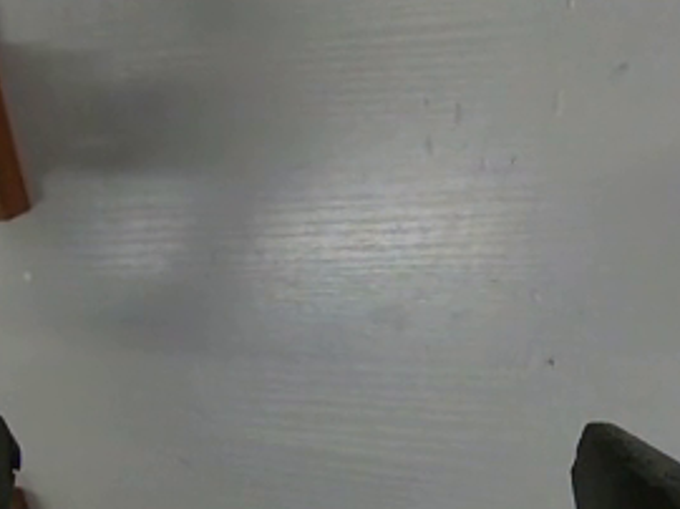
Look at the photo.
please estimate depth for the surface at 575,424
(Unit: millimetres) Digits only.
341

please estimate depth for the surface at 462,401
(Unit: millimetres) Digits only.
354

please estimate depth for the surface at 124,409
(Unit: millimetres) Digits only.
414

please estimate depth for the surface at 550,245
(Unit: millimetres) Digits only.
323

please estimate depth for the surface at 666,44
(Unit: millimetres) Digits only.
290

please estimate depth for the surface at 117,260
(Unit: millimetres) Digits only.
388

